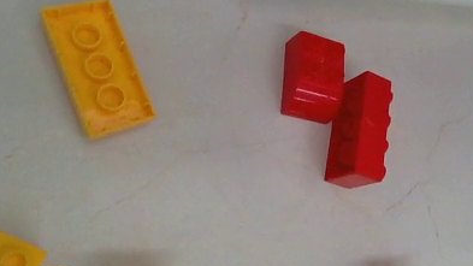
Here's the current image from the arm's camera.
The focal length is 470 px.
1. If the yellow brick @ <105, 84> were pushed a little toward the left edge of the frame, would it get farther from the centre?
yes
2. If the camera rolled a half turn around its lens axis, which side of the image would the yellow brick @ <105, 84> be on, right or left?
right
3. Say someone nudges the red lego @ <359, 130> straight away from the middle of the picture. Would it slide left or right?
right
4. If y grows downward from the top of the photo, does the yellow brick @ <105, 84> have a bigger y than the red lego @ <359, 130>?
no
